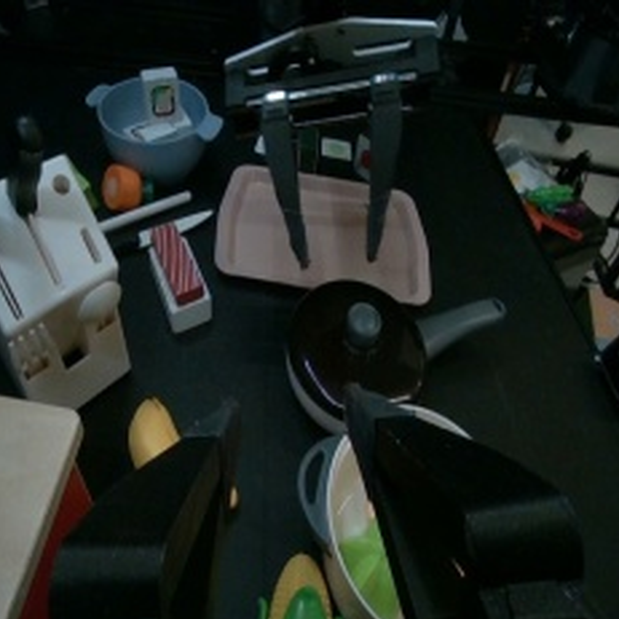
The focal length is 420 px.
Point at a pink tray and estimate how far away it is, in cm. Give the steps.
Position in the image: (317, 229)
Edges: (217, 217), (426, 250)
Span in pixels = √((426 − 217)² + (250 − 217)²) = 212 px
Physical span ≈ 21.8 cm
Depth = focal length × physical span / span in pixels = 420 × 21.8 / 212 = 43.2 cm
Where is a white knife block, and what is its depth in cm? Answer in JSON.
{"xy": [36, 269], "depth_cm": 23.4}
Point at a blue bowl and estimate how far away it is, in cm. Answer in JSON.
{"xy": [154, 162], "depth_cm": 43.3}
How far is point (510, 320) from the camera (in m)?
0.409
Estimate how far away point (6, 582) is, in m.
0.155
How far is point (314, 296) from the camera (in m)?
0.350
